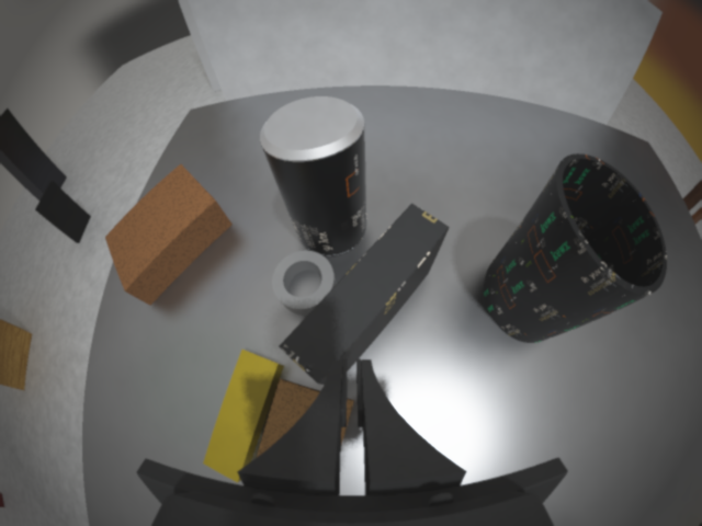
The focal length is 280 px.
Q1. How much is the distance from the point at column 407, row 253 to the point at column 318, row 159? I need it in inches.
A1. 3 in.

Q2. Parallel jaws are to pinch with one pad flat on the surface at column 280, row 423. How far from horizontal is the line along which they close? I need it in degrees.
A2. 90 degrees.

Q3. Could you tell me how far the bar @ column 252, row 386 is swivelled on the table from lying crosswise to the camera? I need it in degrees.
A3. 73 degrees.

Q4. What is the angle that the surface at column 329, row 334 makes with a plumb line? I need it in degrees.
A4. 90 degrees.

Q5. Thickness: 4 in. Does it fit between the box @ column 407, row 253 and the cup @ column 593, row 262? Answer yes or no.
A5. No.

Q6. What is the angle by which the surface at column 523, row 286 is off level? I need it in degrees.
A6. 89 degrees.

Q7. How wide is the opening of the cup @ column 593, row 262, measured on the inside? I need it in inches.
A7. 3 in.

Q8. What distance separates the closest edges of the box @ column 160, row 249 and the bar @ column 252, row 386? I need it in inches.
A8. 5 in.

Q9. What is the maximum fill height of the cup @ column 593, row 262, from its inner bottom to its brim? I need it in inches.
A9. 5 in.

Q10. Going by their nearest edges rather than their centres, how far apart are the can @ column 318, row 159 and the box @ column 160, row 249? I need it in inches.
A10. 3 in.

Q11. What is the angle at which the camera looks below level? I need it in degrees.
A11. 64 degrees.

